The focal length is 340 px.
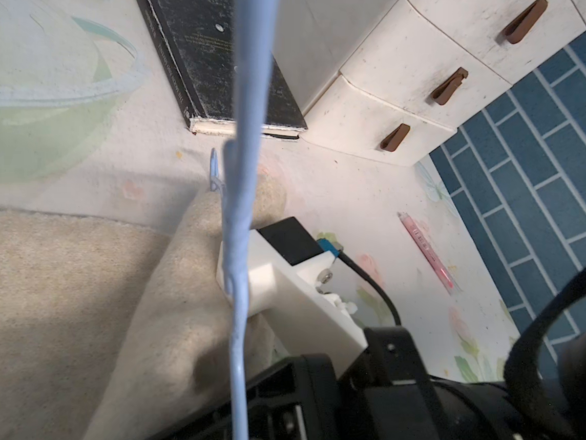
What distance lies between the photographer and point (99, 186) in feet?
0.722

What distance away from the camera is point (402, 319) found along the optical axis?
38.4cm

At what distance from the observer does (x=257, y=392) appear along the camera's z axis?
10.7 centimetres

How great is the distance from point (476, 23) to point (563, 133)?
13.30 inches

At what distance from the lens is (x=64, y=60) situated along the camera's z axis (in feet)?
0.826

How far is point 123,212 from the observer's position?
0.734ft

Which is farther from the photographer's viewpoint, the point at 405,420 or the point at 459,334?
the point at 459,334

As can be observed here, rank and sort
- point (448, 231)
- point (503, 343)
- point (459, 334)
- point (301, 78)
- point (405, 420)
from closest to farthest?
point (405, 420) → point (301, 78) → point (459, 334) → point (503, 343) → point (448, 231)

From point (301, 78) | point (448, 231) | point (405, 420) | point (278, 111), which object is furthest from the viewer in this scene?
point (448, 231)

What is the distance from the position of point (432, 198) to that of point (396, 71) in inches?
10.50

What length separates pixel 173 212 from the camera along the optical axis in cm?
25.1

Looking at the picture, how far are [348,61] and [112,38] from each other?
230mm

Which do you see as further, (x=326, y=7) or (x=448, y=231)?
(x=448, y=231)

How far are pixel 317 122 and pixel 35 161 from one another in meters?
0.297

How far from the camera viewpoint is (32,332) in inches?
5.72

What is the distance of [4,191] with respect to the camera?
0.585ft

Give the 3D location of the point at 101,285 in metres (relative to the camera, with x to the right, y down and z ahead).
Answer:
(-0.111, 0.035, 0.182)

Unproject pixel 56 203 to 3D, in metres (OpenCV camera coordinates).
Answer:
(-0.147, -0.010, 0.195)

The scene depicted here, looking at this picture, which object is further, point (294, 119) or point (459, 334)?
point (459, 334)

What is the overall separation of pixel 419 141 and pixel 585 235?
0.935 feet

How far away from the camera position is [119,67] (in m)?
0.285

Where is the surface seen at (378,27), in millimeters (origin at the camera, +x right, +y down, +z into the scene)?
(76, -168, 360)

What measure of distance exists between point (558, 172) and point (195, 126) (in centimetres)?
58.8
